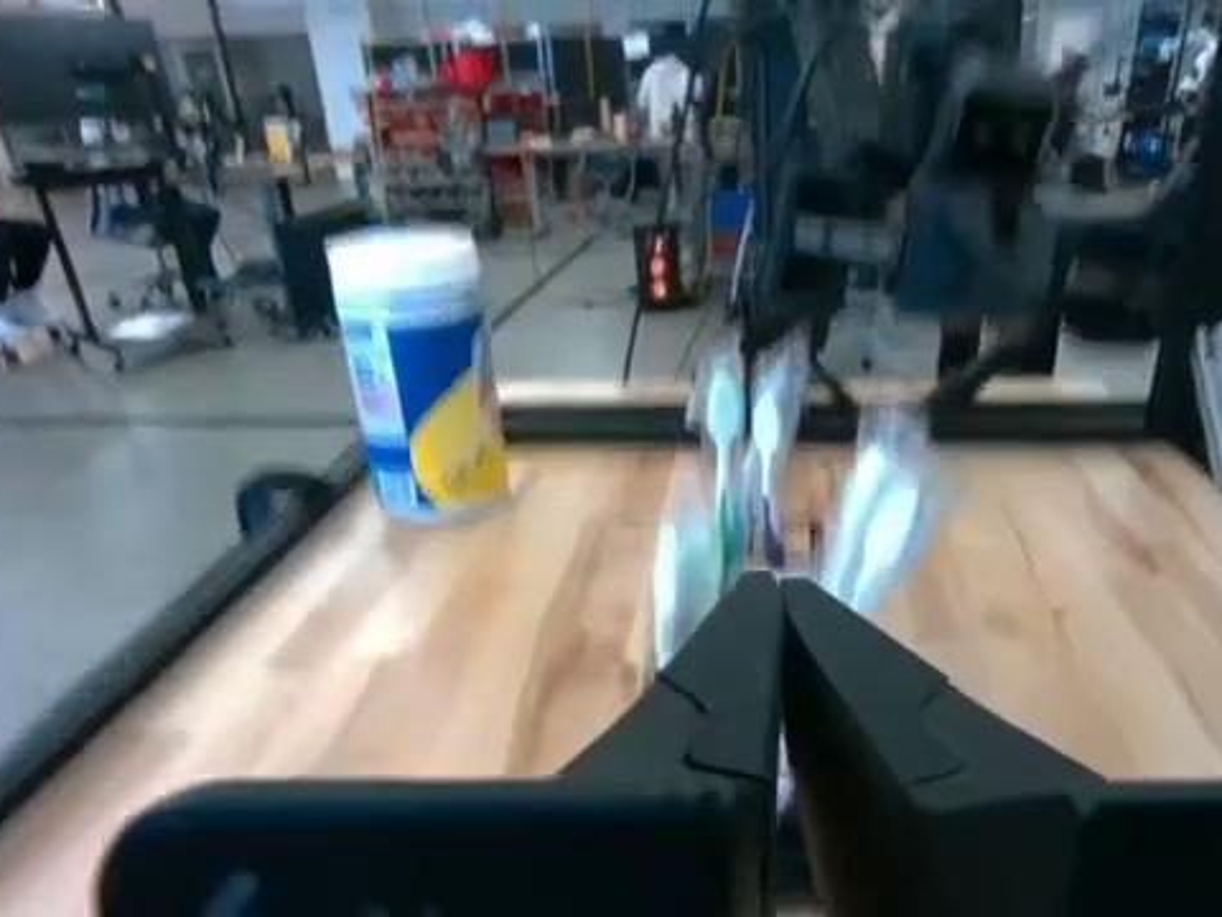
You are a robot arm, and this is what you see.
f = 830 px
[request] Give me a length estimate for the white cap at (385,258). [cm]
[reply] 10.3
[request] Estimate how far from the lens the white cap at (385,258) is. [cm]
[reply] 59.1
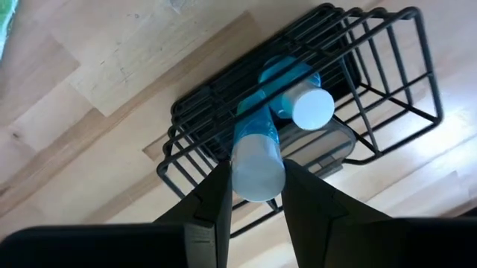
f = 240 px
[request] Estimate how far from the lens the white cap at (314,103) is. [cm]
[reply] 13.7
